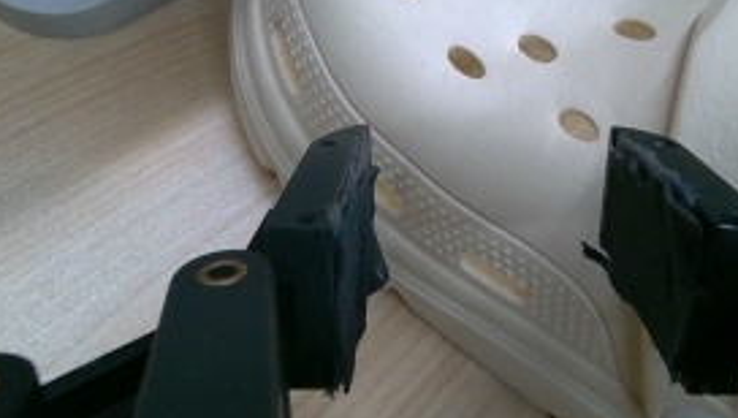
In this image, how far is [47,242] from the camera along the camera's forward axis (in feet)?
0.514

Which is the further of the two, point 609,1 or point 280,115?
point 280,115

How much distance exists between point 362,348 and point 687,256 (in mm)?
108

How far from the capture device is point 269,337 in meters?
0.063

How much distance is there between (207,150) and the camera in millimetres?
172

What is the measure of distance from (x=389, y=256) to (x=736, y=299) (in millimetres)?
84

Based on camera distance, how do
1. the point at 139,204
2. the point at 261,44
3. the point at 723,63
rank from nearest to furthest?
the point at 723,63 < the point at 261,44 < the point at 139,204

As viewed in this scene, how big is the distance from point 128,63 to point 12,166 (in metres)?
0.040

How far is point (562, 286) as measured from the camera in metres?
0.108

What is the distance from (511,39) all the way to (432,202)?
0.117 ft

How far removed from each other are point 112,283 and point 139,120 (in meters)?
0.045

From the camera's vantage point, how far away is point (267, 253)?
76mm

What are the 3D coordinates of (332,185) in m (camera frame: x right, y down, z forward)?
(-0.005, -0.003, 0.084)

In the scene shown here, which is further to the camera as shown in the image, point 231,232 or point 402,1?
point 231,232

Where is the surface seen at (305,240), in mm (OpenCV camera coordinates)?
(-8, 4, 74)

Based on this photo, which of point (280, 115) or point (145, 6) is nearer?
point (280, 115)

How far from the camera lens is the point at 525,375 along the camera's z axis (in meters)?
0.145

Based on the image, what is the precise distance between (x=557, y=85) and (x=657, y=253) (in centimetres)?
3.9

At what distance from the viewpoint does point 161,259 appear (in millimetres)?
161

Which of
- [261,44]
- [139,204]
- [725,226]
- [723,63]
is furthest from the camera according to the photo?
[139,204]

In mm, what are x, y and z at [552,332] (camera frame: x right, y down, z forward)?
(38, 26, 121)

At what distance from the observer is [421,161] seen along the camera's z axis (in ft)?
0.370

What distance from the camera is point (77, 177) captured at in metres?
0.162
